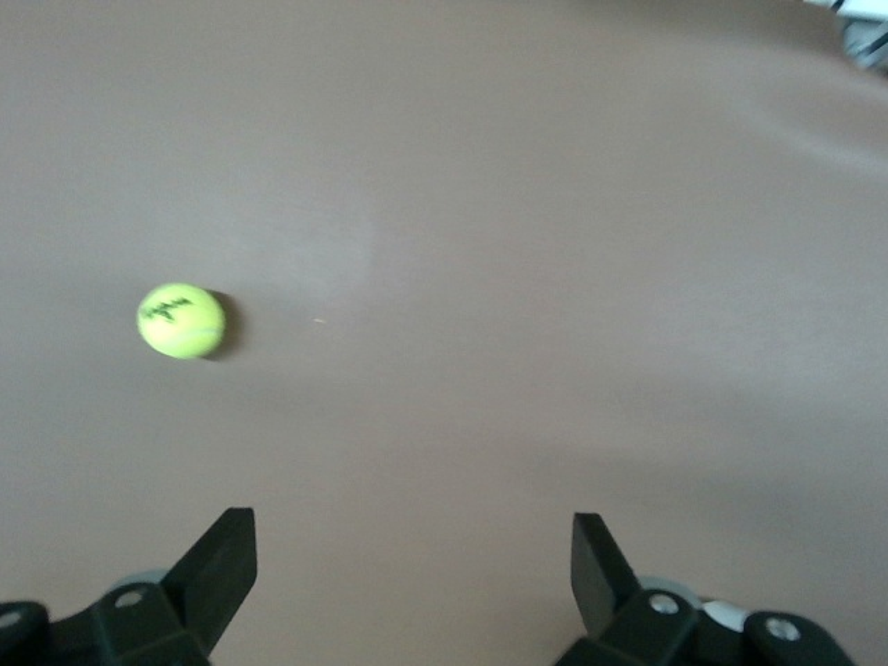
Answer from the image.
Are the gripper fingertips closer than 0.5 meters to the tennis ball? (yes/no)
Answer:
Yes.
